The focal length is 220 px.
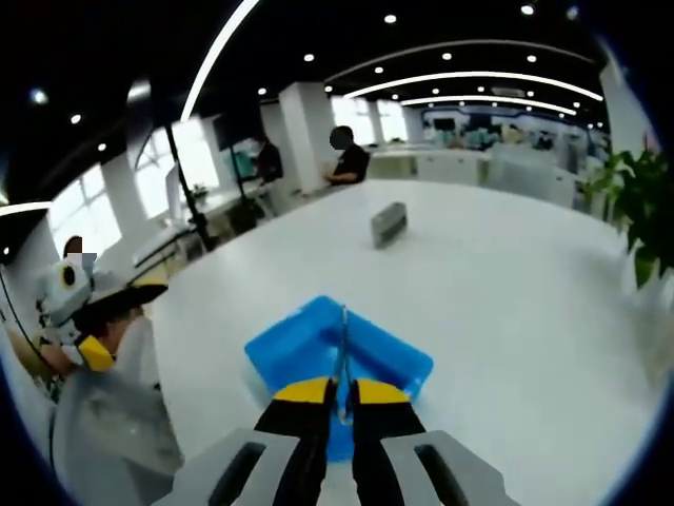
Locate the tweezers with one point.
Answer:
(343, 342)

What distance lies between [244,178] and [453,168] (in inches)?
83.52

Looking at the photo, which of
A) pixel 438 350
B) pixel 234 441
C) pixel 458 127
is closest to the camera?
pixel 234 441

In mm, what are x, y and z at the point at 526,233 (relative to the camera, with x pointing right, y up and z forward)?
(464, 89, 409)

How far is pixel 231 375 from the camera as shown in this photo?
0.832 ft

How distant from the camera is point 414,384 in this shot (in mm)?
159

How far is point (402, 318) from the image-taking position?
29.4 cm

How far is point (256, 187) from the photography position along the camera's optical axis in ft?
6.754

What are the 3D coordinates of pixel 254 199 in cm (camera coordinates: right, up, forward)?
(-88.8, 72.1, 212.0)

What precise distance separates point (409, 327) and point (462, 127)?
536.9 centimetres

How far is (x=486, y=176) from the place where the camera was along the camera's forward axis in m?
2.147

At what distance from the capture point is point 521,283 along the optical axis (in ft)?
0.935

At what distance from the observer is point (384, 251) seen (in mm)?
461

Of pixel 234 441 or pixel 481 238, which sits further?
pixel 481 238

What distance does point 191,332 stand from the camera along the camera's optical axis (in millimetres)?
344

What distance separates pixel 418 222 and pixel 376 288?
28.5 cm

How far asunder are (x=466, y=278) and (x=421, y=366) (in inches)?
8.61

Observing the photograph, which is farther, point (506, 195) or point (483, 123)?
point (483, 123)
